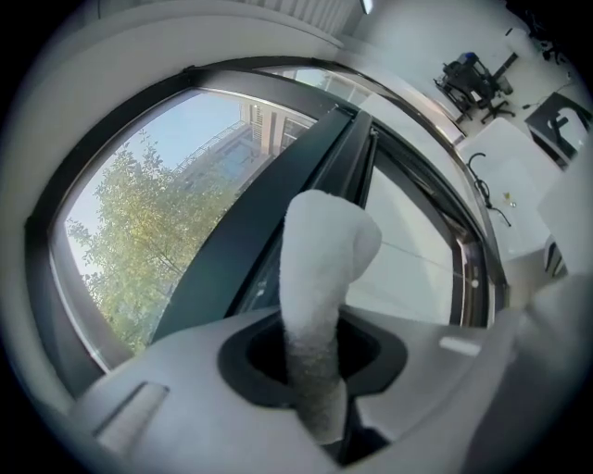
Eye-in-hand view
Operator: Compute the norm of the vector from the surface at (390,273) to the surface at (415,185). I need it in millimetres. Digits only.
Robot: 338
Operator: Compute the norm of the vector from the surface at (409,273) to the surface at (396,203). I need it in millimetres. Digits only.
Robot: 214
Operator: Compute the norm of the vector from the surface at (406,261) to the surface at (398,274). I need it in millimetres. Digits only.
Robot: 54
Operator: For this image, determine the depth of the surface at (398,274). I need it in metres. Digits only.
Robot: 0.292
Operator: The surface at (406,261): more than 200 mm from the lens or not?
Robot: yes
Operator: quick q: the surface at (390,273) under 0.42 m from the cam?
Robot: yes
